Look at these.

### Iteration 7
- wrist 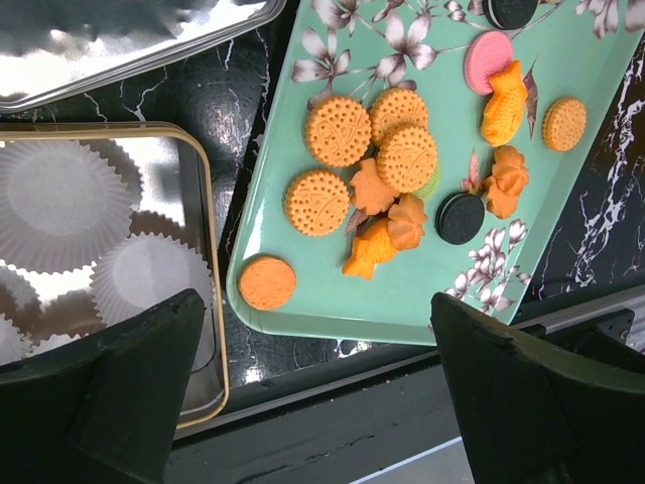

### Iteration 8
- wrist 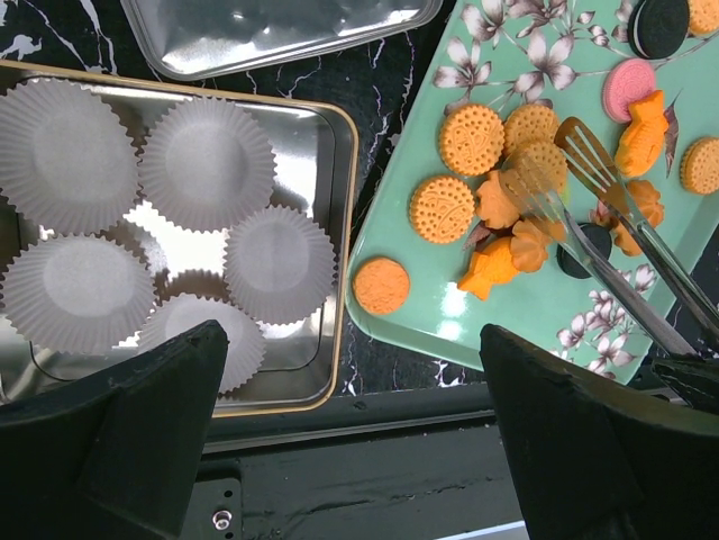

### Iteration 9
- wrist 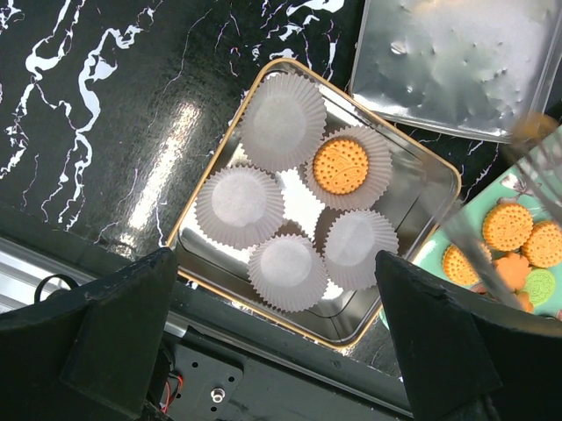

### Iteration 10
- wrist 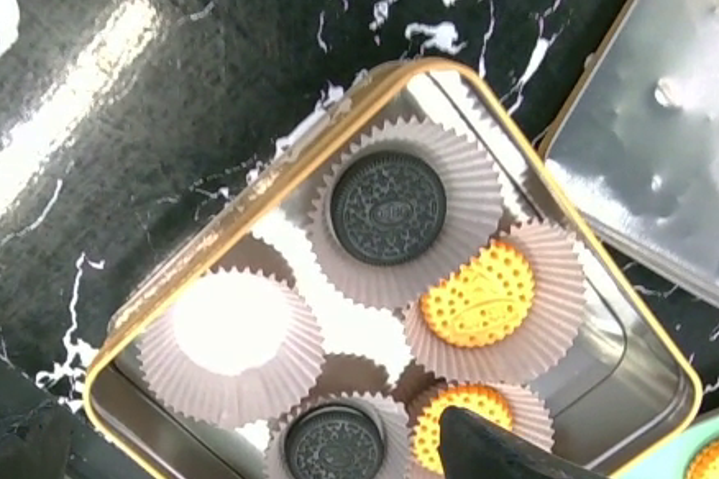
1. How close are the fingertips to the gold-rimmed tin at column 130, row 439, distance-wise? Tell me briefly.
About 118 mm.
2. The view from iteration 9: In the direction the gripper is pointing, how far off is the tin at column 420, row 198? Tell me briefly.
It's 138 mm.
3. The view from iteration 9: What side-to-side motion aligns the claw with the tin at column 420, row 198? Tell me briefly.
That's 131 mm right.
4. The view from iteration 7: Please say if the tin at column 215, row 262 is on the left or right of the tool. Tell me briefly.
Left, judging by the image.
